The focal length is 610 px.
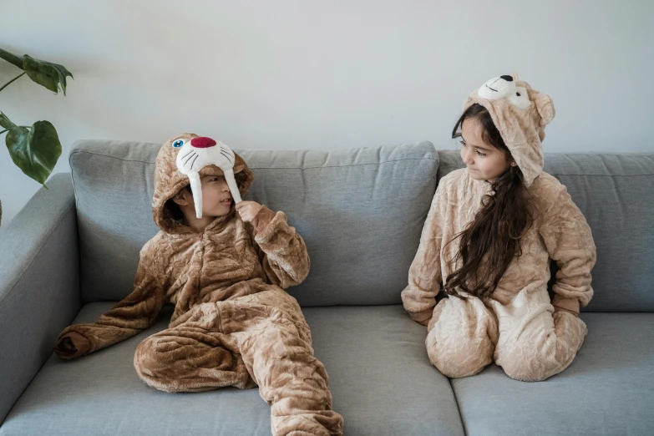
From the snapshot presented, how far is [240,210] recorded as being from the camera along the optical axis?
174 cm

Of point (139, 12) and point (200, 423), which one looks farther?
point (139, 12)

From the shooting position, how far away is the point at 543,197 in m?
1.73

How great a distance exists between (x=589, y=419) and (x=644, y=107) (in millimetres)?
1242

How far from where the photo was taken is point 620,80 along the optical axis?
2.13 metres

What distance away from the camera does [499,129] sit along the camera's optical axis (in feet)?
5.13

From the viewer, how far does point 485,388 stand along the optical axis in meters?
1.58

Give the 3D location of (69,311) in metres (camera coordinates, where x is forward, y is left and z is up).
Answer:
(1.88, 0.79, -0.29)

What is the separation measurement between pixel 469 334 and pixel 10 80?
1697mm

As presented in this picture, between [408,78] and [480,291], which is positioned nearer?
[480,291]

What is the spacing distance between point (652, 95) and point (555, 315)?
944mm

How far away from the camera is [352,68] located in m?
2.10

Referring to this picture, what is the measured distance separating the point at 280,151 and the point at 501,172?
2.33ft

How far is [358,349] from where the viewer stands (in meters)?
1.74

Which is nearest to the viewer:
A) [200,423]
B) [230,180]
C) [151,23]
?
[200,423]

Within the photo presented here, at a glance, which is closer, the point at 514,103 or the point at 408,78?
the point at 514,103

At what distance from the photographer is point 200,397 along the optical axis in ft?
5.04

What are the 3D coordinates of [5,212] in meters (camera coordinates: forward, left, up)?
(2.30, 1.21, 0.02)

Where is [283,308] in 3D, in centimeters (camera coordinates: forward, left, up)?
(173, 12, -26)

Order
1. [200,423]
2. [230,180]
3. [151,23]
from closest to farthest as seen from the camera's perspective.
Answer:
[200,423] < [230,180] < [151,23]

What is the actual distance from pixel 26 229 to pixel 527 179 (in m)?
1.42

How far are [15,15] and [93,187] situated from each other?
2.14 ft

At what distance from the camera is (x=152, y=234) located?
1882mm
